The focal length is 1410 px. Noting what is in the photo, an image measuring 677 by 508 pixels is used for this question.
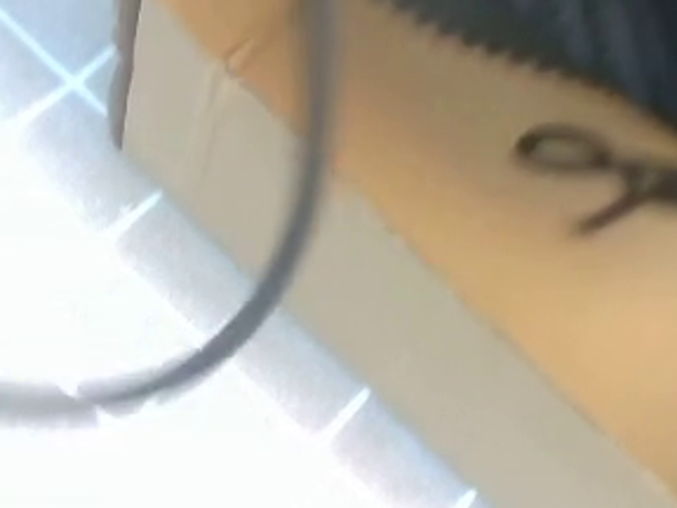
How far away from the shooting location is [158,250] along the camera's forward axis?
472mm

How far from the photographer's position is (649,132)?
1.646ft

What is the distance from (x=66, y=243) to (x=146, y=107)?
0.213 feet

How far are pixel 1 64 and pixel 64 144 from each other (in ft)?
0.116

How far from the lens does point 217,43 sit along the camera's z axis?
0.466 meters

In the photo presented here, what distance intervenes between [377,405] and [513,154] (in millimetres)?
100

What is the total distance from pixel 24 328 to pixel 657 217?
0.219 metres

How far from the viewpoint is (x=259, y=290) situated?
441mm

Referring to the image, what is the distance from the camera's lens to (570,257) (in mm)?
485

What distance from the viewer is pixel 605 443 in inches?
13.99

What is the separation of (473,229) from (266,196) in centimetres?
10.3

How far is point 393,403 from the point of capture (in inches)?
18.26

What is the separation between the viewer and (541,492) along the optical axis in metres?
0.420

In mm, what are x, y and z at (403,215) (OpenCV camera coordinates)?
(22, -13, 480)

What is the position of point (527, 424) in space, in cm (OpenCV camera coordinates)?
(5.2, 4.7, 38.6)

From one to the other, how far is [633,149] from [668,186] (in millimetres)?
21

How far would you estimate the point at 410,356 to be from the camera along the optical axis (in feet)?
1.364

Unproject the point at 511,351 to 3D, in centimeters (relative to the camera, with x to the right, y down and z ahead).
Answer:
(4.4, 2.5, 35.6)
